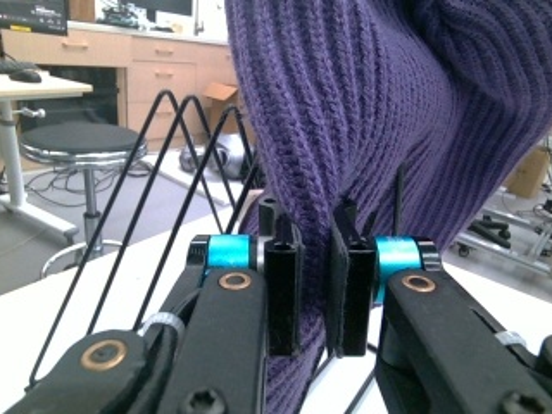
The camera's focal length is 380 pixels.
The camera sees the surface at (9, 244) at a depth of 1.5m.
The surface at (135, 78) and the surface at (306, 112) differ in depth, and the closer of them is the surface at (306, 112).
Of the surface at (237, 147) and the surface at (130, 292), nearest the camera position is the surface at (130, 292).
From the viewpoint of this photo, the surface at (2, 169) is 2.0m away.
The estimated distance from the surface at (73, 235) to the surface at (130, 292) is 1.4m.
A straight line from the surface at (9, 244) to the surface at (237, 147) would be 1.2m long.
